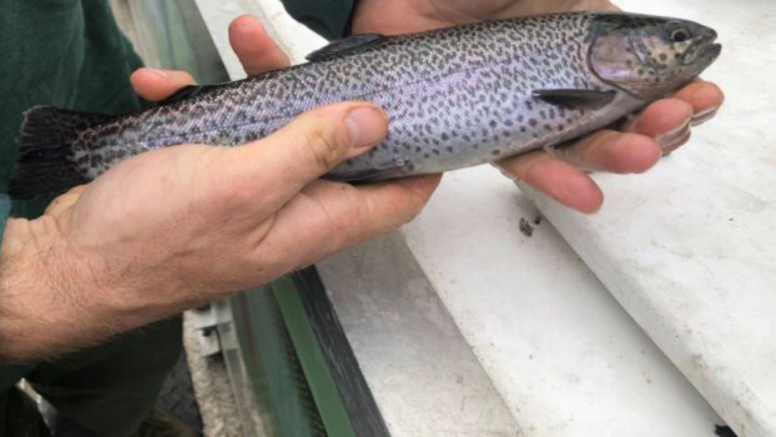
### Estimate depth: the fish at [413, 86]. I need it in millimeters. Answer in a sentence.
The fish at [413, 86] lies at roughly 381 millimeters from the camera.

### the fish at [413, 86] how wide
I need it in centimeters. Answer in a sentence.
The true width of the fish at [413, 86] is 5.8 centimeters.

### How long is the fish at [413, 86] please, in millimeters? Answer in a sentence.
The maximum extent of the fish at [413, 86] is roughly 300 millimeters.

